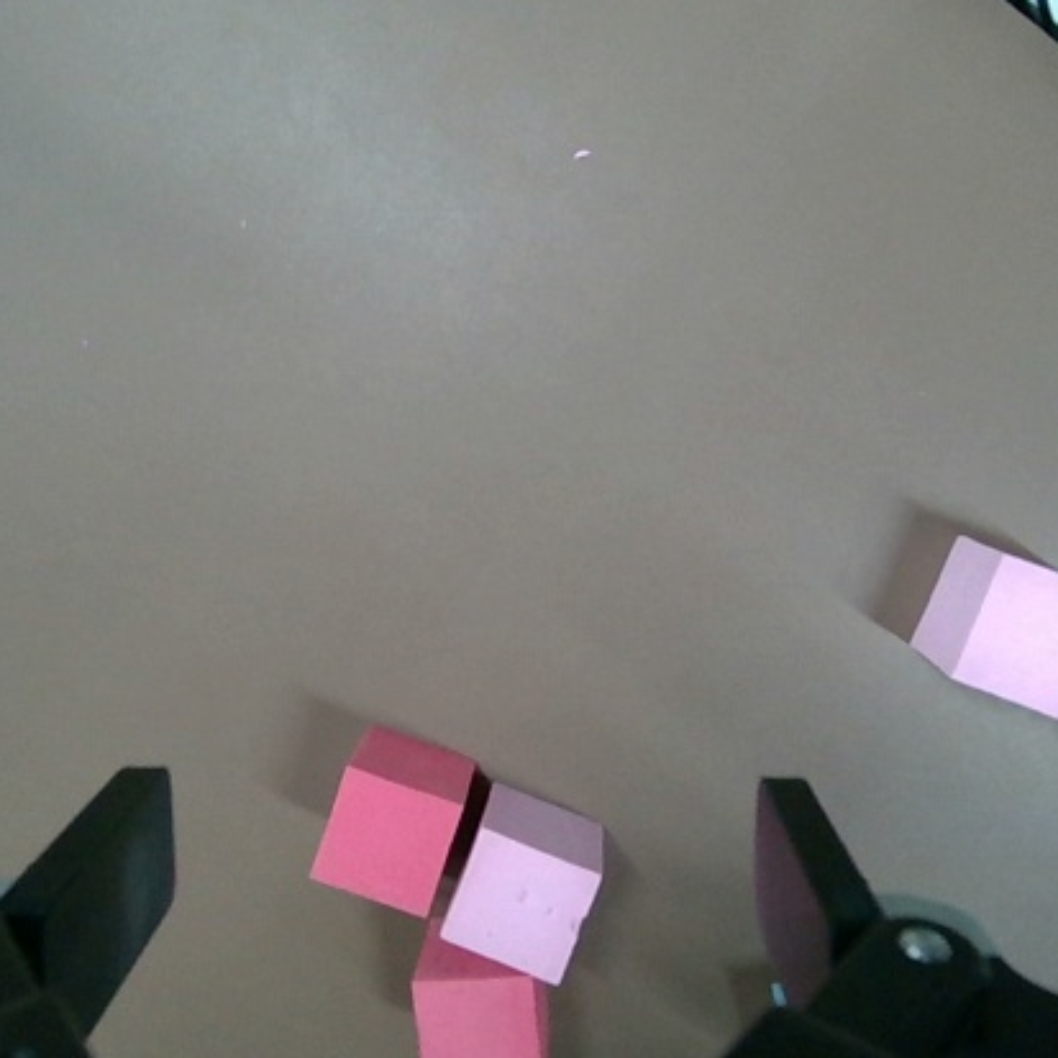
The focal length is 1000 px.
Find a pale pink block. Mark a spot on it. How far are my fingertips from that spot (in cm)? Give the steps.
Where the fingertips would meet: pixel (465, 829), depth ≈ 16.4 cm
Pale pink block: pixel (529, 885), depth ≈ 47.3 cm
Forward = object depth - fingertip depth = 47.3 - 16.4 = 30.9 cm
Right of the fingertips ≈ 1.1 cm
Down from the fingertips ≈ 14.4 cm
Straight-line distance = √(forward² + right² + down²) = √(30.9² + 1.1² + 14.4²) = 34.1 cm
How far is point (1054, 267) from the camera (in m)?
0.501
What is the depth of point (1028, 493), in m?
0.508
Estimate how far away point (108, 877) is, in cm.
12.9
